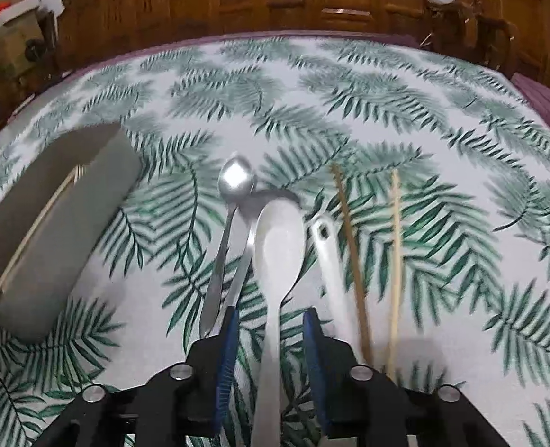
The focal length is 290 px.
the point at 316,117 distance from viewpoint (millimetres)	301
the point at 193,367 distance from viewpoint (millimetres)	79
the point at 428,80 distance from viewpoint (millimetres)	373
